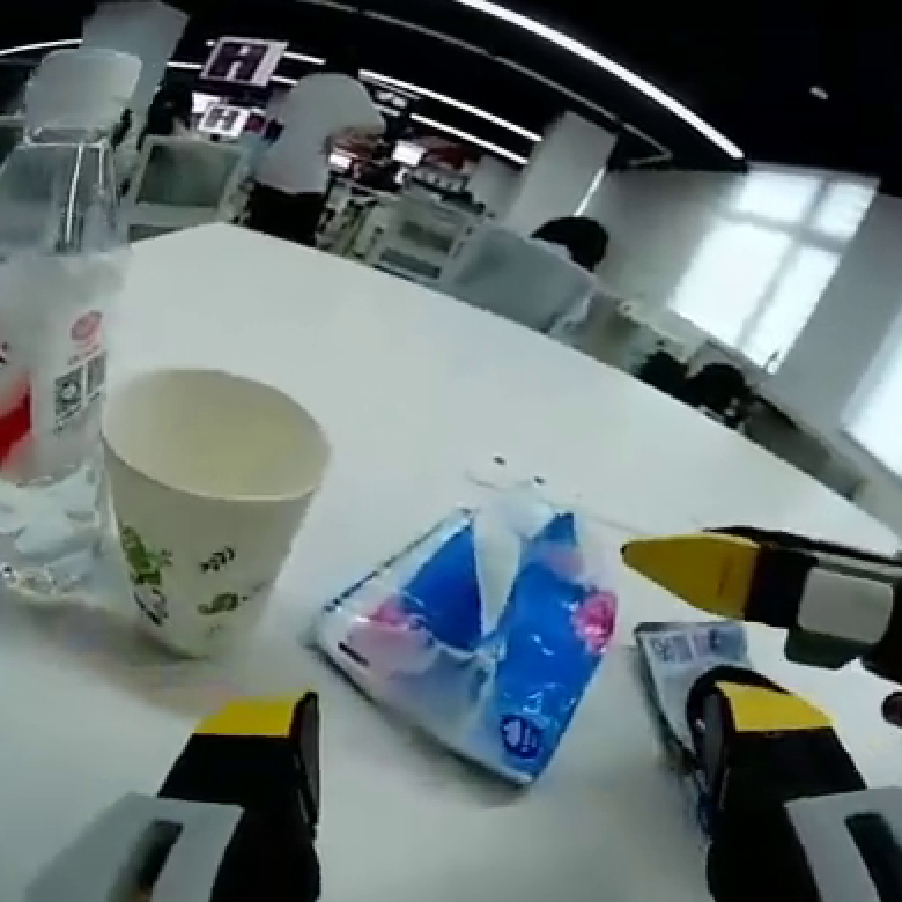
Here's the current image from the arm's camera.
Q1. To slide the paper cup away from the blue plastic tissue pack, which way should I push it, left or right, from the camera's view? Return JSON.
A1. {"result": "left"}

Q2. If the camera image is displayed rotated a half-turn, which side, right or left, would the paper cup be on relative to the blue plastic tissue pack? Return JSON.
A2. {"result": "right"}

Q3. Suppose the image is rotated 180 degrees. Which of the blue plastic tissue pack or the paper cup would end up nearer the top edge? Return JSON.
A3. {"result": "the blue plastic tissue pack"}

